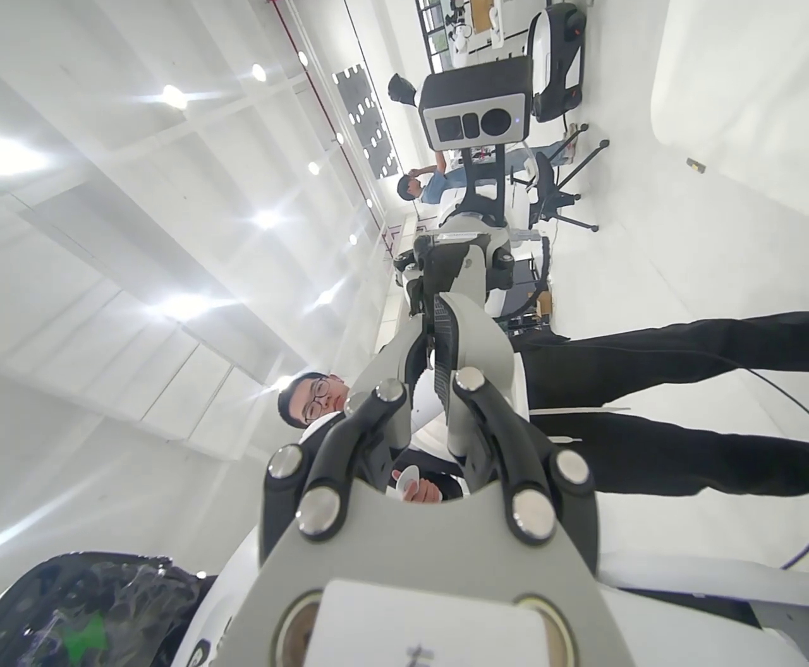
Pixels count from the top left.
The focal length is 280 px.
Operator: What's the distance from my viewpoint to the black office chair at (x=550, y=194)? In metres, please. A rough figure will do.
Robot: 2.21
